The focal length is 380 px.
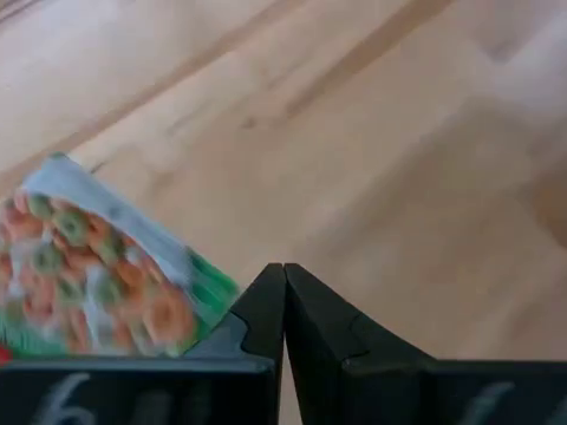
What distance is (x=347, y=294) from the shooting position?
0.538 ft

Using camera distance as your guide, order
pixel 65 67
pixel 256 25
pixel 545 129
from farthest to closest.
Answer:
pixel 545 129, pixel 256 25, pixel 65 67

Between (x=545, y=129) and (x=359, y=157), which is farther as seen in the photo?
(x=545, y=129)

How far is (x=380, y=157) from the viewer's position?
0.594ft

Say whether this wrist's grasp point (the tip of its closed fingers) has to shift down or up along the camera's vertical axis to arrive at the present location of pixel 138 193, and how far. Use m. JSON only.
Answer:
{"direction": "up", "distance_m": 0.028}

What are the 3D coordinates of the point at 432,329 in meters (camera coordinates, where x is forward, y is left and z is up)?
(0.170, -0.064, -0.051)

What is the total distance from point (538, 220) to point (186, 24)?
19.1cm

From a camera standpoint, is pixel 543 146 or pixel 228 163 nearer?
pixel 228 163

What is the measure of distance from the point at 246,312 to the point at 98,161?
11.2cm

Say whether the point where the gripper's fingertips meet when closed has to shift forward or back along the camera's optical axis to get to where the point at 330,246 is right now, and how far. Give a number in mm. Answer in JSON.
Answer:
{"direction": "forward", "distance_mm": 57}

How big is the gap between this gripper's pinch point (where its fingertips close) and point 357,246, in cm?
6.7

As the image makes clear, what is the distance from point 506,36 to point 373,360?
0.222m

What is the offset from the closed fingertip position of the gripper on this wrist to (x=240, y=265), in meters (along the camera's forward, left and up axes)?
(0.046, 0.019, -0.002)

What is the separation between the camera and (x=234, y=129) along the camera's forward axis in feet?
0.549

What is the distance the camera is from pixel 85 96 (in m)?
0.155

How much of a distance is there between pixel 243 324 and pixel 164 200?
0.100 m

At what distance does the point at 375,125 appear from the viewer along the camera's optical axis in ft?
0.604

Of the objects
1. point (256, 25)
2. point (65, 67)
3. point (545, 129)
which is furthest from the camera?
point (545, 129)

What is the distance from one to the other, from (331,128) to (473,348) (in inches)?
4.54

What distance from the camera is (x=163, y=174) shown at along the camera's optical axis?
0.512 ft

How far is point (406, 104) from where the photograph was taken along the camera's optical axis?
0.191m

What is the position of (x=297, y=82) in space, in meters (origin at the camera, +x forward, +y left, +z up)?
(0.179, -0.006, 0.061)

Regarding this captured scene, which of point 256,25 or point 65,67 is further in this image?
point 256,25

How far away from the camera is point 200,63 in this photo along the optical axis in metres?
0.170

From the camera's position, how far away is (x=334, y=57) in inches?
7.35

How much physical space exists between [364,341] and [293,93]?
137mm

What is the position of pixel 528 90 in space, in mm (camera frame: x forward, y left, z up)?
(210, -127, 64)
